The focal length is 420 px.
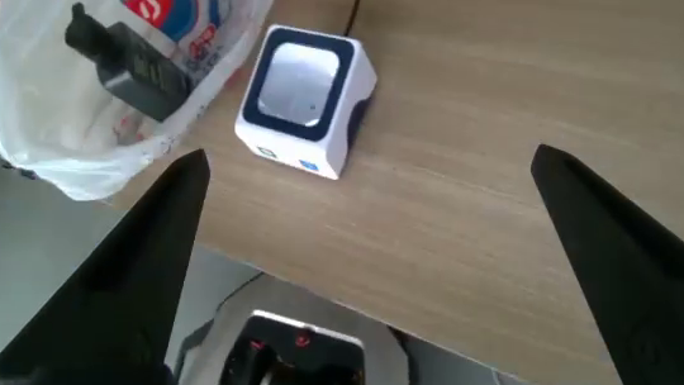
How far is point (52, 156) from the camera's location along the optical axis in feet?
1.19

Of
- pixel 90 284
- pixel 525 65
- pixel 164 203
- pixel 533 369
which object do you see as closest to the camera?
pixel 90 284

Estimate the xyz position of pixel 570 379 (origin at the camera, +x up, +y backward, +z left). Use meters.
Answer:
(-0.139, -0.310, -0.169)

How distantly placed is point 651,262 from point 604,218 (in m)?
0.01

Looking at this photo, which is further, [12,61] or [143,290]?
[12,61]

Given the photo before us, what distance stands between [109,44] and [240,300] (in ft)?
2.62

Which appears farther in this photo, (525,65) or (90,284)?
(525,65)

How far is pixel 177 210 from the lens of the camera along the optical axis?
0.10 metres

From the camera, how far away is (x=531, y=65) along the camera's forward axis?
378 millimetres

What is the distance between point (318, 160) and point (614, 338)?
0.28m

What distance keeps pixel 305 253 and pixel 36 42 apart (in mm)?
328

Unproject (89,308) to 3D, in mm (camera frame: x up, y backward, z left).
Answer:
(-20, -70, 43)

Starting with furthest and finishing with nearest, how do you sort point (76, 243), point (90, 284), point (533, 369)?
point (76, 243), point (533, 369), point (90, 284)

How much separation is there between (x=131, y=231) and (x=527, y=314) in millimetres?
318

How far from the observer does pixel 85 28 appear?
13.14 inches

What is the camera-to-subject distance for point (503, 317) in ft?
1.08

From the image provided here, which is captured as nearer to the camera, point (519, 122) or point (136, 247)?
point (136, 247)

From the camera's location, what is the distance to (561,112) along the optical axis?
359mm

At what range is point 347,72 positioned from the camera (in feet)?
1.12

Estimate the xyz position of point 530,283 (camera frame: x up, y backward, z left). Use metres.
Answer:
(-0.072, -0.330, -0.149)

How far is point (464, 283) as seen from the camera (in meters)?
0.34

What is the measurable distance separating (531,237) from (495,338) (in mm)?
86

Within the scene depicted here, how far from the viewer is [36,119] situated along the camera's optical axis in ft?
1.38
